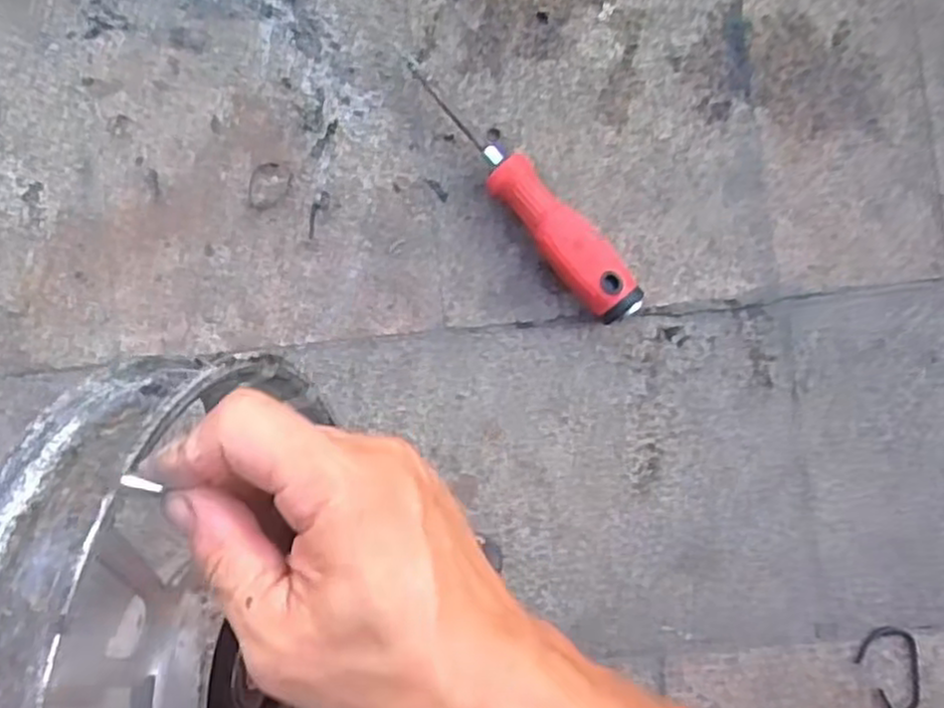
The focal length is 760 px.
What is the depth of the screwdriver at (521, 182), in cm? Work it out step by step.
Opposite edges: (406, 57), (638, 310)
True span across the line of sight ≈ 20.1 cm
Span in pixels = √((638 − 406)² + (310 − 57)²) = 343 px
Distance from the camera = focal length × true span / span in pixels = 760 × 20.1 / 343 = 44.5 cm
